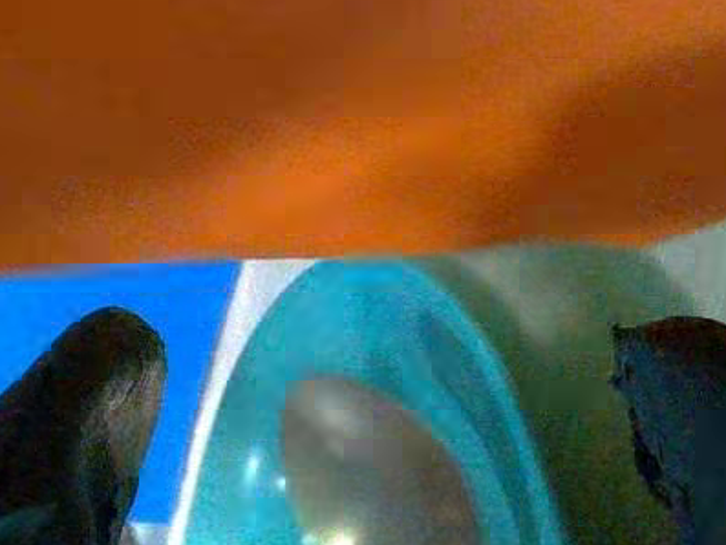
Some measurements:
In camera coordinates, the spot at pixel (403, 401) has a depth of nineteen centimetres.
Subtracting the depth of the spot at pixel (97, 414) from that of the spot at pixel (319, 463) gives nine centimetres.
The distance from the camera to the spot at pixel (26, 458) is seven centimetres.
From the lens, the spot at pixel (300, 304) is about twenty-two centimetres away.
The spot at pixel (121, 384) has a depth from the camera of nine centimetres.
